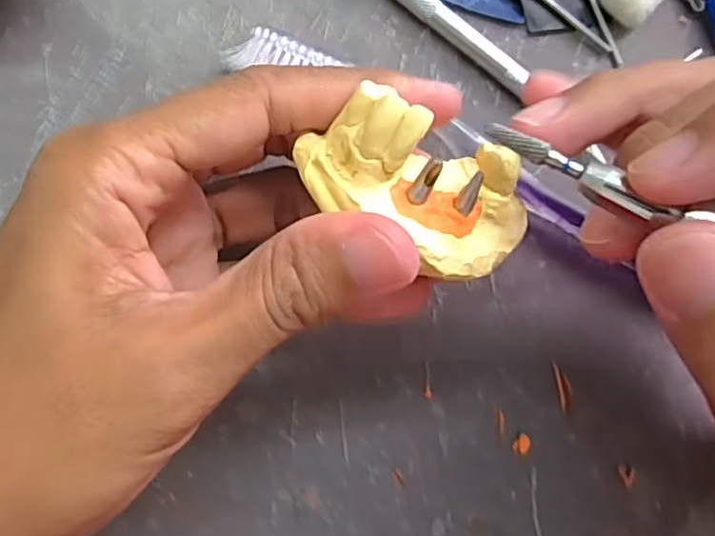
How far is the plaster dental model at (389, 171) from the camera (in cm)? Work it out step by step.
Endpoints: (300, 136), (515, 249)
Real size ≈ 5.1 cm
Size in the image = √((515 − 300)² + (249 − 136)²) = 243 px
Focal length ≈ 630 px
Distance from the camera = focal length × real size ÷ size in the image = 630 × 5.1 ÷ 243 = 13.2 cm
